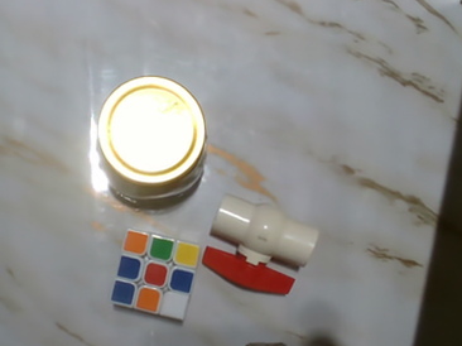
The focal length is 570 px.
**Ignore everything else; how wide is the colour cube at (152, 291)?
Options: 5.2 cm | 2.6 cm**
5.2 cm

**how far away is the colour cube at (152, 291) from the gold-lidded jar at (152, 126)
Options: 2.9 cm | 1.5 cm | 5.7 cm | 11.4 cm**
11.4 cm

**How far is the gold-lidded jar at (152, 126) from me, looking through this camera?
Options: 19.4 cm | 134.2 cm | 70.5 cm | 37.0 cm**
37.0 cm

